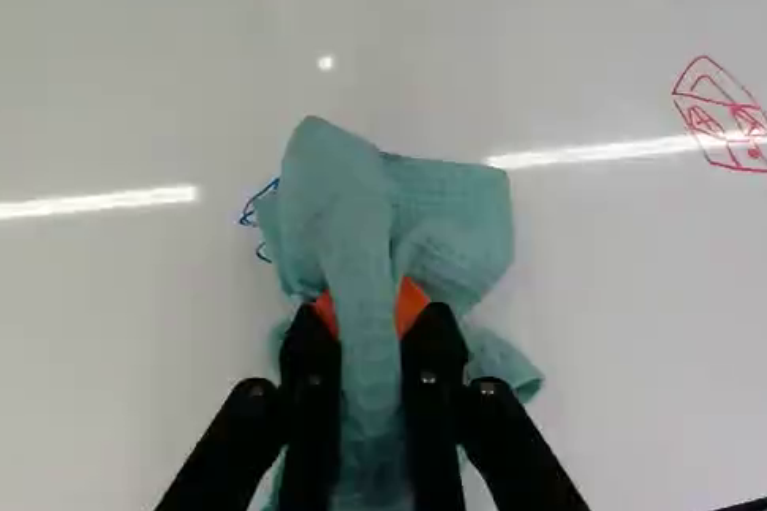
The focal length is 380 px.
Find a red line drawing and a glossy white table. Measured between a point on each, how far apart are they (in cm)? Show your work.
Red line drawing: at (734, 121), depth ≈ 26.9 cm
Glossy white table: at (87, 389), depth ≈ 21.4 cm
Gap in the image plane ≈ 46.1 cm
Depth gap = 26.9 − 21.4 = 5.5 cm
Total distance = √(gap in the image plane² + depth gap²) = √(46.1² + 5.5²) = 46.4 cm
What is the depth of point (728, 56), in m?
0.285
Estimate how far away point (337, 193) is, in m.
0.148
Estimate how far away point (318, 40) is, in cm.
29.0
